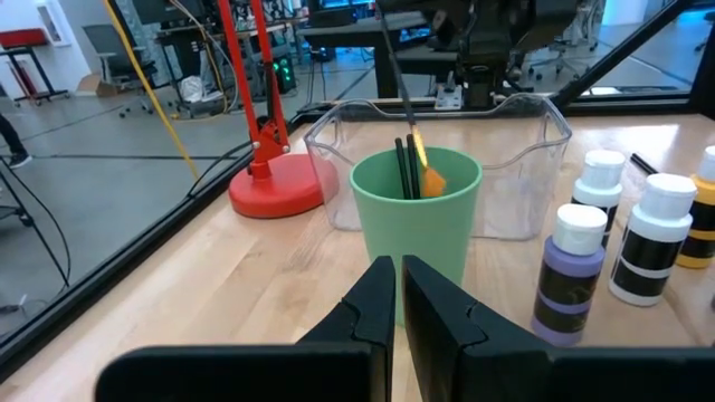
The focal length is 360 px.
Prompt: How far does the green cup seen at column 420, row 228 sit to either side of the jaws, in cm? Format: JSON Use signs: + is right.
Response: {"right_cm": 2.5}

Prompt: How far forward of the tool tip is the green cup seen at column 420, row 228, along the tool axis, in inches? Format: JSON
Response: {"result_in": 4.0}

